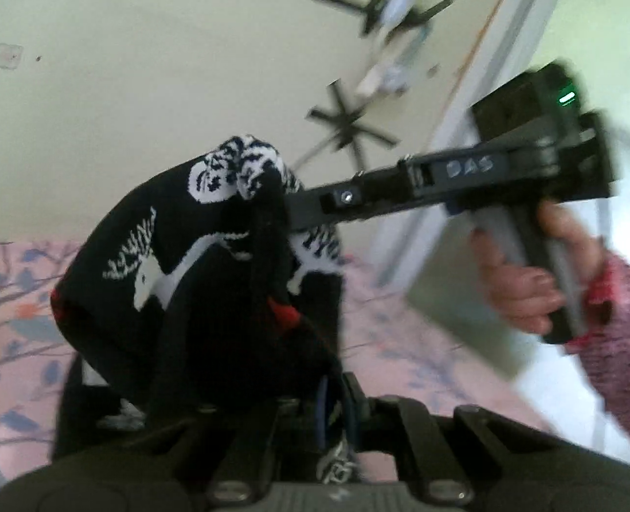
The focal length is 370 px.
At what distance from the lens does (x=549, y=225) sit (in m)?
0.175

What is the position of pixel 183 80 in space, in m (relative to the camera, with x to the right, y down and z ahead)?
(-0.149, -0.200, 0.358)

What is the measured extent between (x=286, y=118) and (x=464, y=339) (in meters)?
0.552

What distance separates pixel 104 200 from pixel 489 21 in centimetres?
82.1

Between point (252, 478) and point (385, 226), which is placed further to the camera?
point (385, 226)

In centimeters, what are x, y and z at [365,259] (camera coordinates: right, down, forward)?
(10.8, 0.7, 77.8)

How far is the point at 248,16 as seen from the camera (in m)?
0.356

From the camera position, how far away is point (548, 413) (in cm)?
60.3

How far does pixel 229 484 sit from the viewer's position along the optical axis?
0.188ft

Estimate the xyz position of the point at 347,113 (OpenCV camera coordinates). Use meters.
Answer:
(0.047, -0.223, 0.537)

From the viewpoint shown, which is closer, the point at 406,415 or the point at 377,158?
the point at 406,415

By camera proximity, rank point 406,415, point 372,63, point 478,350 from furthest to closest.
point 478,350
point 372,63
point 406,415

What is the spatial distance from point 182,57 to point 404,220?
0.548 metres

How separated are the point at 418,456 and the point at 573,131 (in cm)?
19.5

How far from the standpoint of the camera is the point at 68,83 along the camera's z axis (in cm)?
27.3

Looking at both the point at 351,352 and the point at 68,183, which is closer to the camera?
the point at 68,183

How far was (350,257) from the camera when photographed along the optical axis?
2.372 feet

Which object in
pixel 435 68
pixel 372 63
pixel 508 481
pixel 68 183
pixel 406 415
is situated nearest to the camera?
pixel 508 481

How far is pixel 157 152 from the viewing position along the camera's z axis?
388 mm

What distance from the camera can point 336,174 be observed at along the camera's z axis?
60.0cm

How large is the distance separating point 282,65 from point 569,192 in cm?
37.9

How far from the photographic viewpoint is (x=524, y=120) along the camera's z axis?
0.596ft

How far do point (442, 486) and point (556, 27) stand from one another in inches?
35.84
